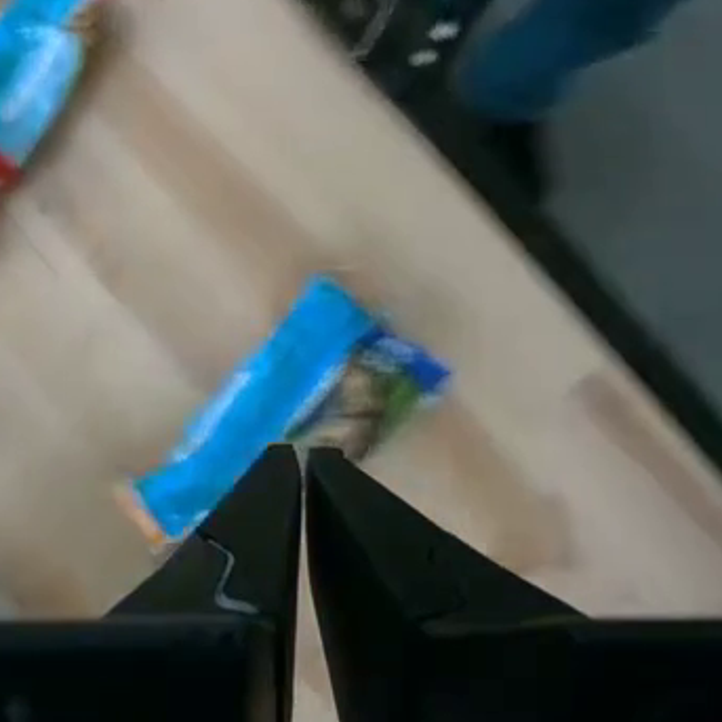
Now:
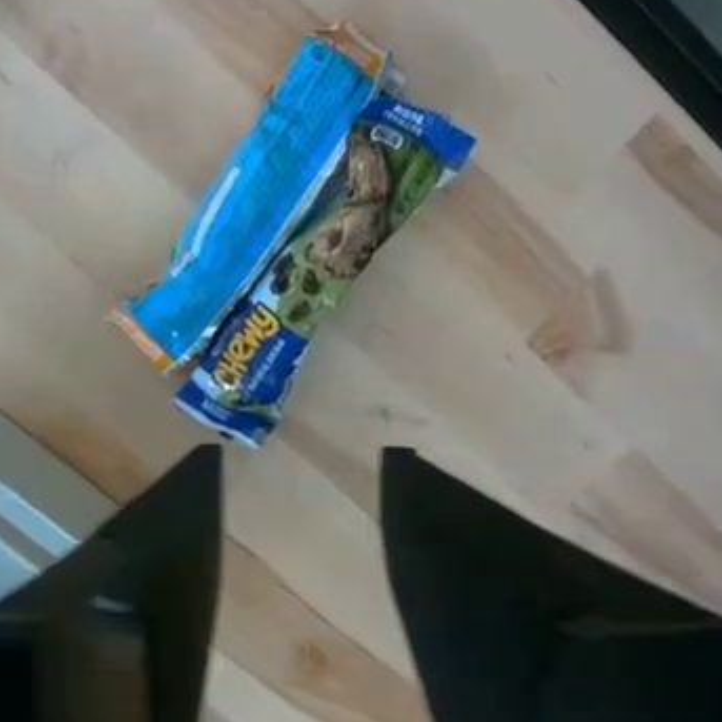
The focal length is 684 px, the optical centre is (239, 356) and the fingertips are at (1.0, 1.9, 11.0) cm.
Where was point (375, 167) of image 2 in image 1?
[367, 386]
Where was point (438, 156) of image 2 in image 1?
[421, 383]
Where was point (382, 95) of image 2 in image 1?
[375, 327]
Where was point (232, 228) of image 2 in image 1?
[240, 422]
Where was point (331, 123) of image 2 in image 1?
[331, 345]
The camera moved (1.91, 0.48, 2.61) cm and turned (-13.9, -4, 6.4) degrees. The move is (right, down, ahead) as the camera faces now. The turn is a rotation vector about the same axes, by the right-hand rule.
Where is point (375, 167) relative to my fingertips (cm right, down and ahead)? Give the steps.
In image 1: (367, 386)
Lens distortion: small
Corrected for the turn = (367, 386) rotated by (13.9, 4, -6.4) degrees = (414, 200)
Parallax in x = 414 − 375 = 39 px
Pixels from centre = 414 − 239 = 175 px
Depth = (focal length × move right − pixels from centre × move ahead) / parallax = (684 × 1.91 − 175 × 2.61) / 39 = (1306.44 − 456.75) / 39 = 849.69 / 39 = 21.8 cm
Right of the camera = (x − centre x) × depth / focal length = (375 − 239) × 21.8 / 684 = 4.3 cm
Down from the camera = (y − centre y) × depth / focal length = (167 − 356) × 21.8 / 684 = -6.0 cm
Offset = (right, down, depth) − fingertips = (4.3, -6.0, 21.8) − (1.0, 1.9, 11.0) = (3.3, -7.9, 10.8) cm
Between the fingers? no
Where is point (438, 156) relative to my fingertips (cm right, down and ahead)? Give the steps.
In image 1: (421, 383)
Lens distortion: small
Corrected for the turn = (421, 383) rotated by (13.9, 4, -6.4) degrees = (471, 190)
Parallax in y = 190 − 156 = 34 px
Pixels from centre = 190 − 356 = -166 px
Depth = (focal length × move down − pixels from centre × move ahead) / parallax = (684 × 0.48 − (-166) × 2.61) / 34 = (328.32 − (-433.26)) / 34 = 761.58 / 34 = 22.4 cm
Right of the camera = (x − centre x) × depth / focal length = (438 − 239) × 22.4 / 684 = 6.5 cm
Down from the camera = (y − centre y) × depth / focal length = (156 − 356) × 22.4 / 684 = -6.5 cm
Offset = (right, down, depth) − fingertips = (6.5, -6.5, 22.4) − (1.0, 1.9, 11.0) = (5.5, -8.4, 11.4) cm
Between the fingers? no
